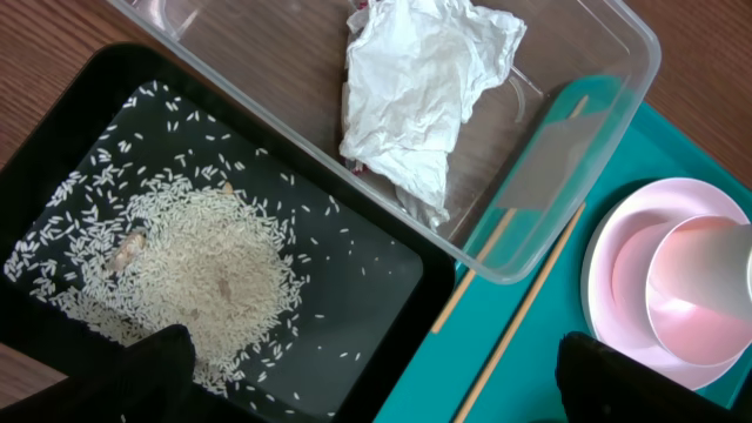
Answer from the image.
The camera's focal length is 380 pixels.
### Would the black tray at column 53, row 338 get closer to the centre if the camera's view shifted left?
Yes

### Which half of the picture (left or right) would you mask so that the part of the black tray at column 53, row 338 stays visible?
Right

